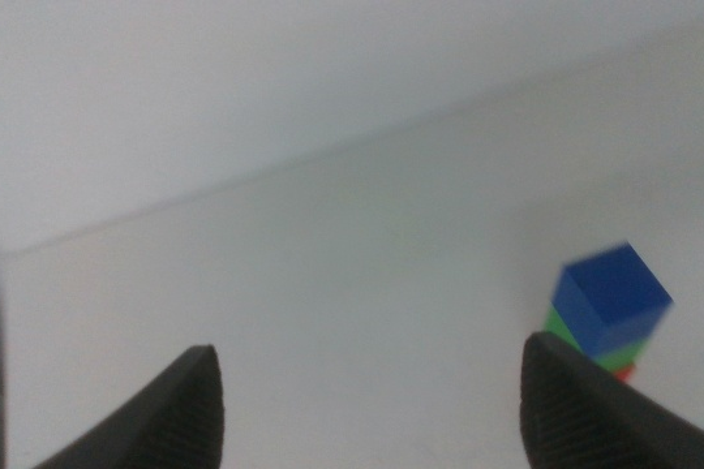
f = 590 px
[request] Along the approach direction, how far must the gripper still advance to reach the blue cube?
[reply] 9.5 in along the approach axis.
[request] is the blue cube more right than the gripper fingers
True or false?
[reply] True
